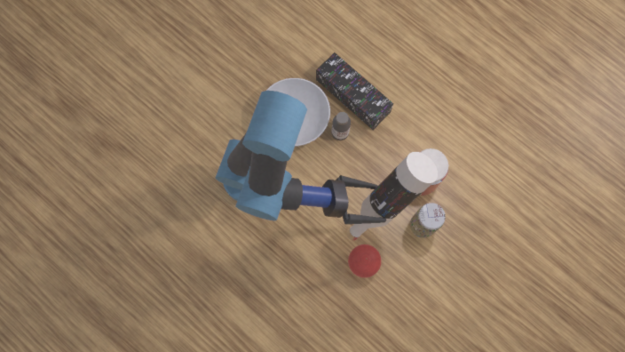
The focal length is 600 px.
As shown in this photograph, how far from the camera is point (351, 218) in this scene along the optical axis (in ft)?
4.100

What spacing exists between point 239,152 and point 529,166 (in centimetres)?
80.4

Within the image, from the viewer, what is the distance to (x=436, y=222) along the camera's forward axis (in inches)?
55.29

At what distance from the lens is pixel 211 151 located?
5.187ft

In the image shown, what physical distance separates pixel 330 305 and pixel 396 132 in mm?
481

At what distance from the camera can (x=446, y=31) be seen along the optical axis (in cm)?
167.1

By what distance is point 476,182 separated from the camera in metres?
1.561

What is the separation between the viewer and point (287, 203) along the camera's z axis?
1198mm

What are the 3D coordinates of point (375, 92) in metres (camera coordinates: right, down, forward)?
(0.162, -0.217, 1.553)

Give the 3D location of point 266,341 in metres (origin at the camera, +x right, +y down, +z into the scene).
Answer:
(-0.110, 0.399, 1.460)

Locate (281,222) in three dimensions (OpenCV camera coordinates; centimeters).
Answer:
(-7.7, 11.8, 153.4)

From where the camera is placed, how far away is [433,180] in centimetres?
121.7

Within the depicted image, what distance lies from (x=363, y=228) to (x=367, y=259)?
0.093 meters

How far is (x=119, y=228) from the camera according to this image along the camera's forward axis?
152.9 centimetres

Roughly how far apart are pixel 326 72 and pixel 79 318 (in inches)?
33.84

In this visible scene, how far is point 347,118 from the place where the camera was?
4.870 ft

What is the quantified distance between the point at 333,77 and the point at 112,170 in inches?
24.27
